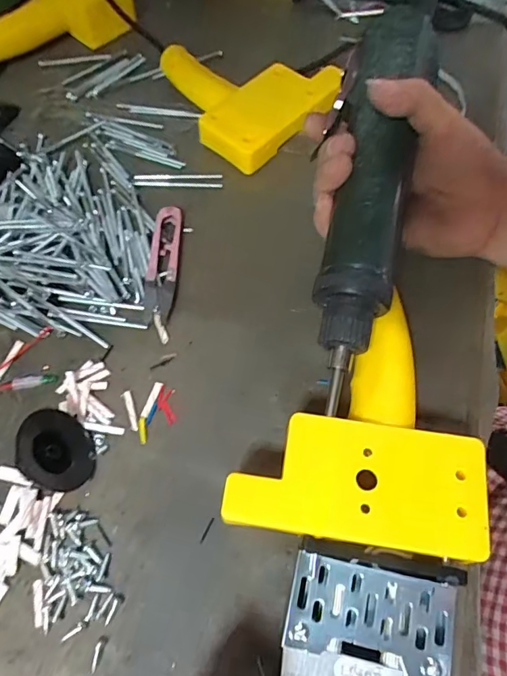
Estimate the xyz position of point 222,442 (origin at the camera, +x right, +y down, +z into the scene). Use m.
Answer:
(-0.019, 0.064, 0.280)

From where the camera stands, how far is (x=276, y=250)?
0.347 meters

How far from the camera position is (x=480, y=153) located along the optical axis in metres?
0.264

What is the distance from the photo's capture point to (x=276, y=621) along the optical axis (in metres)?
0.234

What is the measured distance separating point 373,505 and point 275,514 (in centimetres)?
4.8

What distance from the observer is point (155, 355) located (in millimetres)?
311

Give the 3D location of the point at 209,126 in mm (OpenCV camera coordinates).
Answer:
(-35, -170, 385)

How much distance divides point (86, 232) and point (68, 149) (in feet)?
0.343

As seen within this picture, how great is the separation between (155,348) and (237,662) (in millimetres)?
189

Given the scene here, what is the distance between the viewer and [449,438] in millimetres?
238

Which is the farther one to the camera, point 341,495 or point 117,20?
point 117,20

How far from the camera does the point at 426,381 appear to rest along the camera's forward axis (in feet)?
0.964

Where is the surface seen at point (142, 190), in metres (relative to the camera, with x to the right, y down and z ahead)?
(-0.090, -0.118, 0.380)

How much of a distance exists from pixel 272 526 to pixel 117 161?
12.69 inches

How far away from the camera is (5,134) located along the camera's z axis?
1.374 feet

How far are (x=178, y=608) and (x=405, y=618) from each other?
11.5cm

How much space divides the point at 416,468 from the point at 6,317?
0.937ft

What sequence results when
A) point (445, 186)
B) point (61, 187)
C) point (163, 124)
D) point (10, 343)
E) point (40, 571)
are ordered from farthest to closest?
point (163, 124) > point (61, 187) > point (10, 343) > point (445, 186) > point (40, 571)

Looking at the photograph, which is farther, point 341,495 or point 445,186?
point 445,186

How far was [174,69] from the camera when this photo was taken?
428 millimetres

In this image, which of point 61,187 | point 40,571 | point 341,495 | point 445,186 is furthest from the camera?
point 61,187

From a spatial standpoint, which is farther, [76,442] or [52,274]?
[52,274]

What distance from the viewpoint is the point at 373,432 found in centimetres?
23.9
